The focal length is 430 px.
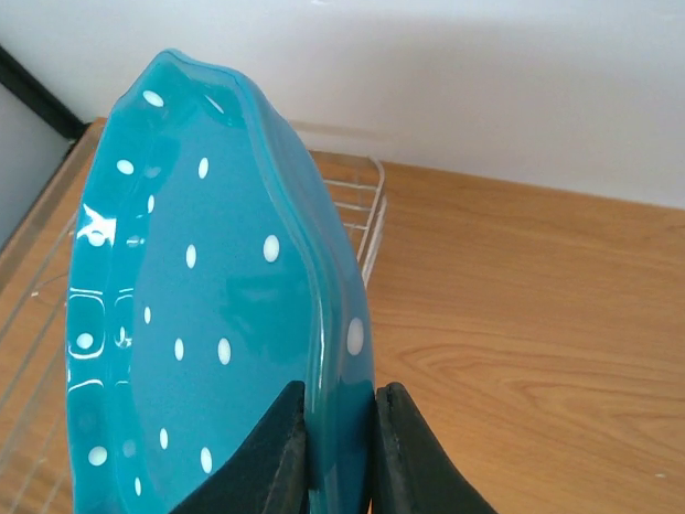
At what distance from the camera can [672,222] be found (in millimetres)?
381

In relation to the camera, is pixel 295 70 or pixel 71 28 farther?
pixel 71 28

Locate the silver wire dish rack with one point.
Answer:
(357, 215)

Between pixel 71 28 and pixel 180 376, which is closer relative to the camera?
pixel 180 376

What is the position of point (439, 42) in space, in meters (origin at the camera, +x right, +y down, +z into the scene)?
(0.071, -0.157, 0.313)

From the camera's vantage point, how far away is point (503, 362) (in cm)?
36.0

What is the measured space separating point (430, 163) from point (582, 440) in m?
0.281

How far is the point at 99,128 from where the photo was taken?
0.596m

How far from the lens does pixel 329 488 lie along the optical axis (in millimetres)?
72

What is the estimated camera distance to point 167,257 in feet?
0.554

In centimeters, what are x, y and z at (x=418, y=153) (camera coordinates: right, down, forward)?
(7.8, -10.5, 43.9)

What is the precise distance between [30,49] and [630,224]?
0.686 meters

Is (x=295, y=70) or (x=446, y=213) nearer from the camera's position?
(x=295, y=70)

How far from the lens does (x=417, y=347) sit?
1.246ft

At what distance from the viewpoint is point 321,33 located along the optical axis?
34.1 centimetres

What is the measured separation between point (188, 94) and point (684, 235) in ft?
1.382

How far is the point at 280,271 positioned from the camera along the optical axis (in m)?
0.118

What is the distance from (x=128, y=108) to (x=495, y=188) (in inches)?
14.12

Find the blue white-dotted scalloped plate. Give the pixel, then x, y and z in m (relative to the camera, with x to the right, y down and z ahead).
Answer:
(197, 321), at (-0.050, 0.022, 0.150)
